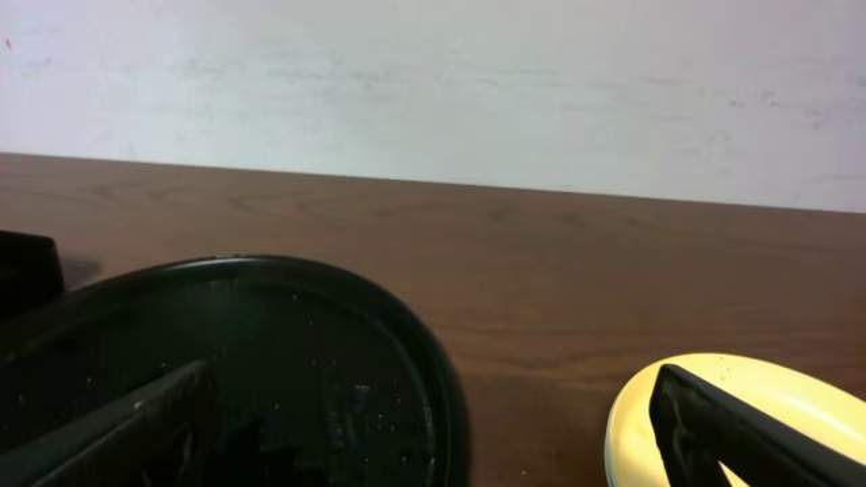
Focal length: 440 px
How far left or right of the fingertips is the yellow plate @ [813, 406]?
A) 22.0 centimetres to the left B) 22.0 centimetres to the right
B
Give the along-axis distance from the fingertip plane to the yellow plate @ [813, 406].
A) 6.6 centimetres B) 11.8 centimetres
B
